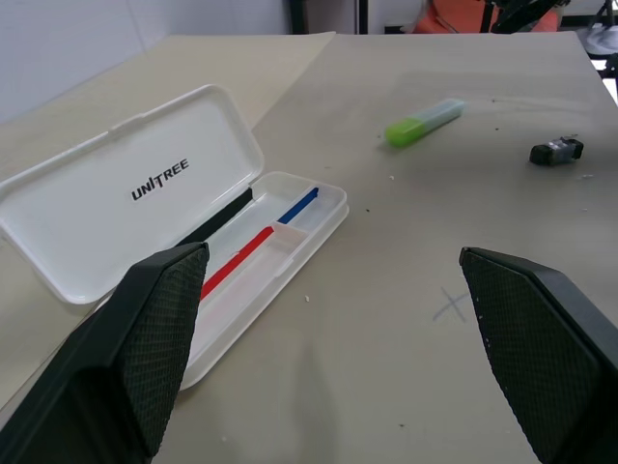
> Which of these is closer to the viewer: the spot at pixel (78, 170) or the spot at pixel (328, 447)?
the spot at pixel (328, 447)
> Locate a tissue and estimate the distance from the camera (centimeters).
I don't see the tissue anywhere in the frame.
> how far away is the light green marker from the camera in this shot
39.9 centimeters
